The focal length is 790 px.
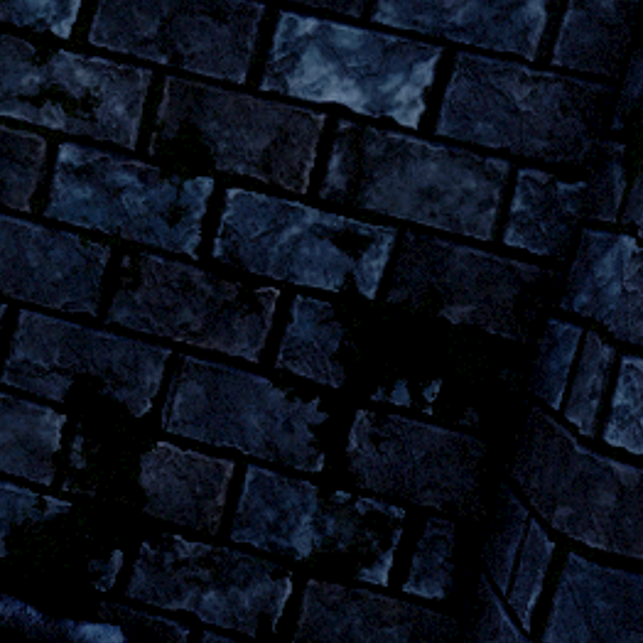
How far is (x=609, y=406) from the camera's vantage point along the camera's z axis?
155 cm

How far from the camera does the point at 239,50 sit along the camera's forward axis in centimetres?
161

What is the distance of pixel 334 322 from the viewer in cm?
175

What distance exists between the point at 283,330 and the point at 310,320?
6cm

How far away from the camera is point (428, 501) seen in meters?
1.85

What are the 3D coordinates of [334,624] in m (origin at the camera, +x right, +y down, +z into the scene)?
(0.01, 0.64, 1.88)

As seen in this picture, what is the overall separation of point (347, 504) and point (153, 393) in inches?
18.8

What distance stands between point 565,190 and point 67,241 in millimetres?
1057

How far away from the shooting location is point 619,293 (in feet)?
5.02

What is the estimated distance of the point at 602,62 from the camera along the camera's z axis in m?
1.69

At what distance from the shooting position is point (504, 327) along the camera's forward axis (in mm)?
1785

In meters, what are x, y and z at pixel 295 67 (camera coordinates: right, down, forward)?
(-0.06, -0.54, 1.63)

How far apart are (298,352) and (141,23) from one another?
0.79 meters

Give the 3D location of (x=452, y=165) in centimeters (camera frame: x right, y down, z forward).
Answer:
(26, -34, 170)

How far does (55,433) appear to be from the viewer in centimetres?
174

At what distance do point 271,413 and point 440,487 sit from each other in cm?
39

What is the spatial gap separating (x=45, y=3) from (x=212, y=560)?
4.19ft

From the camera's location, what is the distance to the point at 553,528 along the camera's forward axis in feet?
5.26
